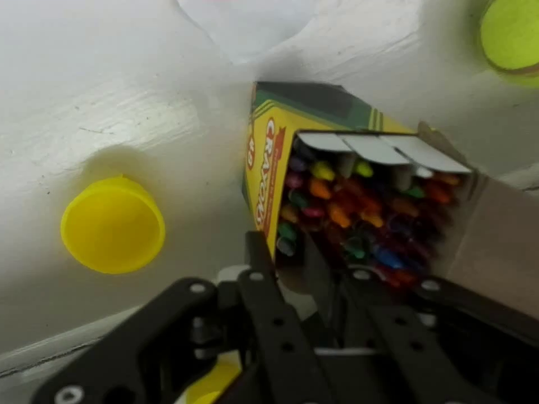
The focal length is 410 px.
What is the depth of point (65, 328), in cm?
32.2
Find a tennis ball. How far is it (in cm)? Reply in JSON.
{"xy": [524, 24], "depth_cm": 20.1}
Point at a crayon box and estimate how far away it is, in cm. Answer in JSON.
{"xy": [357, 178], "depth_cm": 16.8}
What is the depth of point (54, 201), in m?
0.268
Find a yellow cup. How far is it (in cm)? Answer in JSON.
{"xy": [112, 219], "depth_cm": 26.9}
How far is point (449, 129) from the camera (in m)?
0.277
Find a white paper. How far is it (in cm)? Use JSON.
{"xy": [247, 26], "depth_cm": 21.7}
